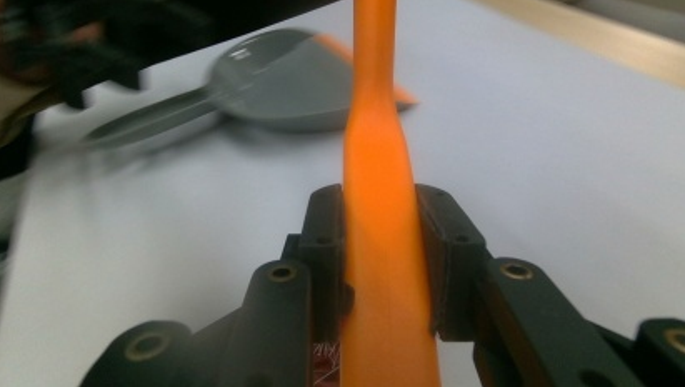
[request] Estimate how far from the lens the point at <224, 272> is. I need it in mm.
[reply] around 224 mm
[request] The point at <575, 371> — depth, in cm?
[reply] around 4.6 cm
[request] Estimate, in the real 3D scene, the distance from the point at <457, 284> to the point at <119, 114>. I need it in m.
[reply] around 0.412 m
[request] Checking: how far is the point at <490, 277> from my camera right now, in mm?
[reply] around 68 mm
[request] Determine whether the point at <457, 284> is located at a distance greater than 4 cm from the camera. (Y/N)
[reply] Y
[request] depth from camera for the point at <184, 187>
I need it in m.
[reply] around 0.284 m
